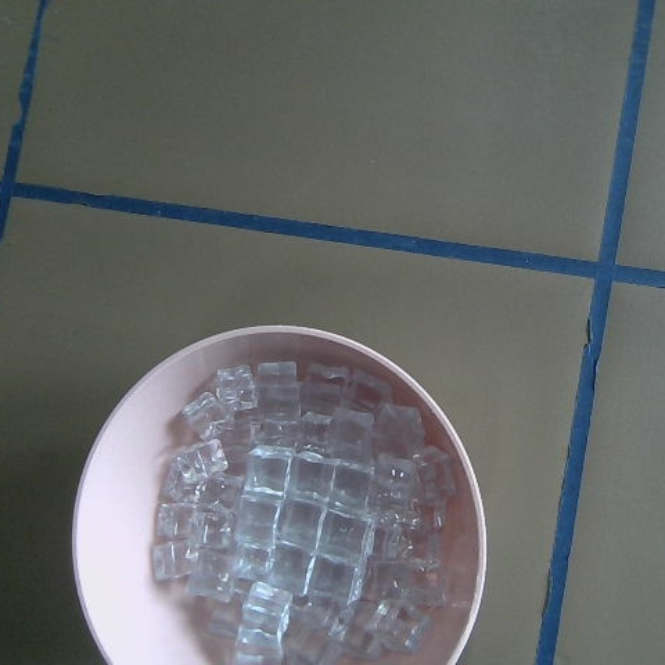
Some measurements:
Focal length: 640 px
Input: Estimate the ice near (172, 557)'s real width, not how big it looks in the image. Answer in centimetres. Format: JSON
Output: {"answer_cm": 2.3}
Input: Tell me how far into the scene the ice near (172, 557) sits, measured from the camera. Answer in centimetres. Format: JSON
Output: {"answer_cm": 35.5}
